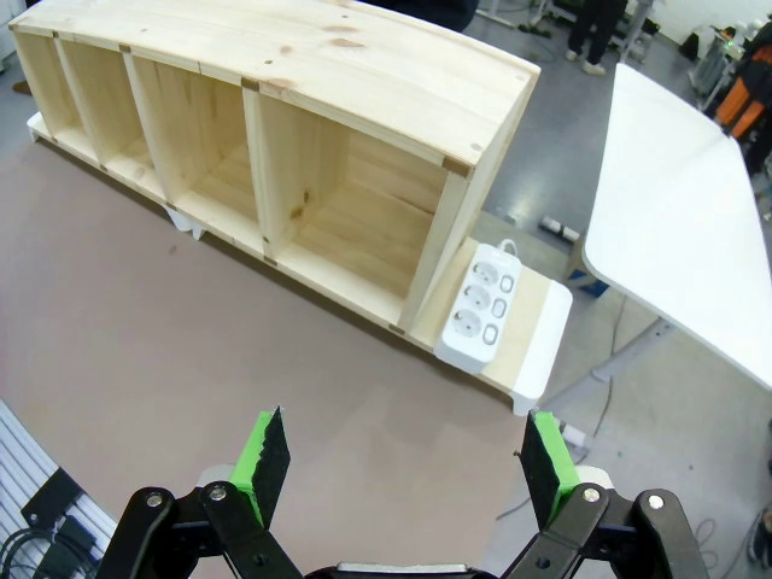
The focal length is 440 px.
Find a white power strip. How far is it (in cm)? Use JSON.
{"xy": [471, 338], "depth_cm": 51.6}
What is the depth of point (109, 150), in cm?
60.4
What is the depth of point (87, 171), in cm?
68.2
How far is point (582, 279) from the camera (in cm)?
185.0
